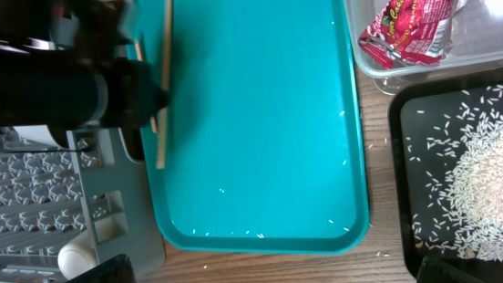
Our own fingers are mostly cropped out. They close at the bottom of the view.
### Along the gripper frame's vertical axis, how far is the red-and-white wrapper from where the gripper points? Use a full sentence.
The up/down move of the end effector in its own frame that lines it up with the red-and-white wrapper is 6.5 cm up.

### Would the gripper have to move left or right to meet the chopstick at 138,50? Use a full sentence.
The chopstick at 138,50 lies to the gripper's left.

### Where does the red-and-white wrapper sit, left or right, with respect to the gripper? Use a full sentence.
The red-and-white wrapper lies to the gripper's right.

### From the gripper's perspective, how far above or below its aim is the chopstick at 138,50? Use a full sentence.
In the wrist camera image, the vertical offset of the chopstick at 138,50 from the gripper's pointing line is 4.4 cm up.

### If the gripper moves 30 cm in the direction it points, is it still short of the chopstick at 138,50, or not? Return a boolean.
True

